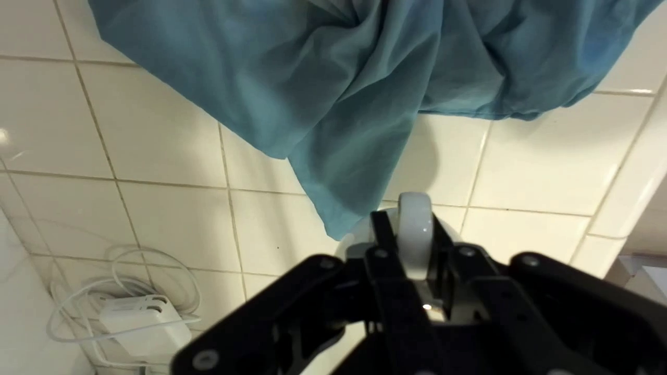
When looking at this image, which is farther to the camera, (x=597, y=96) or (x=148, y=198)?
(x=148, y=198)

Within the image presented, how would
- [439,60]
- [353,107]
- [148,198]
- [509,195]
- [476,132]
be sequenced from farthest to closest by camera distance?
1. [148,198]
2. [509,195]
3. [476,132]
4. [353,107]
5. [439,60]

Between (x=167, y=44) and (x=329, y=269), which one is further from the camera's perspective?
(x=167, y=44)

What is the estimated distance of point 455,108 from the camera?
11.17 inches

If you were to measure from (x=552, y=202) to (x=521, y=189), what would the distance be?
0.104ft

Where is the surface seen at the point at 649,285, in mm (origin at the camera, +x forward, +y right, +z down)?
(1407, 1151, 351)

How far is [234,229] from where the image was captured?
39.2cm

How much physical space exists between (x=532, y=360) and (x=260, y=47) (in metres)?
0.229

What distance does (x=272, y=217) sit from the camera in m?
0.377

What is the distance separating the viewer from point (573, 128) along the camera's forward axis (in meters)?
0.298

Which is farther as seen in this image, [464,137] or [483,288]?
[464,137]

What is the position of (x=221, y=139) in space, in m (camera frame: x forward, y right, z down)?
(0.335, -0.101, -0.045)

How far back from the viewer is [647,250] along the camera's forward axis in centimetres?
146.8

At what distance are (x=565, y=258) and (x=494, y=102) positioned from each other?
19.4cm

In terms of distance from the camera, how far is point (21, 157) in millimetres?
371

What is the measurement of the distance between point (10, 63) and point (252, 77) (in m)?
0.224

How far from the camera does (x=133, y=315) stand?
16.76 inches

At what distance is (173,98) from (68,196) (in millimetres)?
177

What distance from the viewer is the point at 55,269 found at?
45.4 cm

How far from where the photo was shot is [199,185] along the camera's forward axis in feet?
1.198

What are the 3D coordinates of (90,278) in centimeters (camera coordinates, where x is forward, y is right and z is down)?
(45.5, -29.1, 10.5)

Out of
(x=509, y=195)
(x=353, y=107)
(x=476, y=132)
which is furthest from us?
(x=509, y=195)

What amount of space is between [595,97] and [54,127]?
1.487ft
